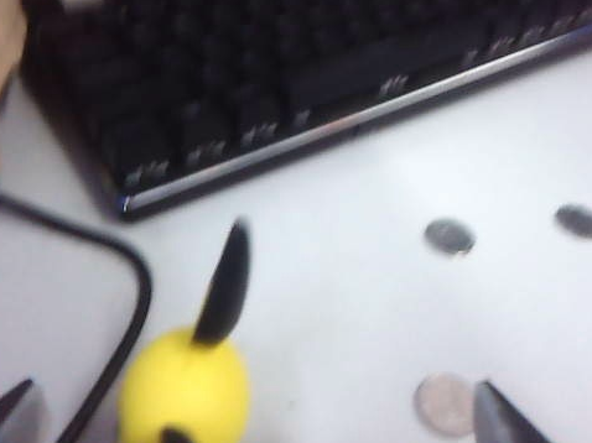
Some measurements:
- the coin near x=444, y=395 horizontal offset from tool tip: 4.8 cm right
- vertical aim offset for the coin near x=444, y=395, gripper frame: 6.2 cm down
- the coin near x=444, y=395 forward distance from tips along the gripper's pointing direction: 4.9 cm
